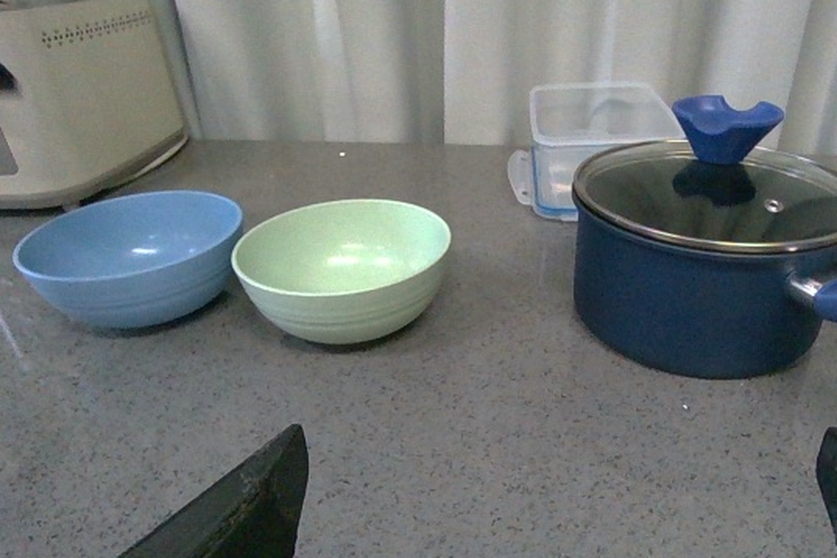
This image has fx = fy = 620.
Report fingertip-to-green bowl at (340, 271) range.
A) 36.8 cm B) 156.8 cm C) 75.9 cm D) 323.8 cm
A) 36.8 cm
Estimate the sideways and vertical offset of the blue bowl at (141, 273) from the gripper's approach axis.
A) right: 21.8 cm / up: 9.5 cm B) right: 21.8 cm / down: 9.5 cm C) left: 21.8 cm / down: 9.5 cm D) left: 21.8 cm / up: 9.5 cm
C) left: 21.8 cm / down: 9.5 cm
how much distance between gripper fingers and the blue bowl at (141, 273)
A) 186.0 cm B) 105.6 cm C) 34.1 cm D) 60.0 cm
C) 34.1 cm
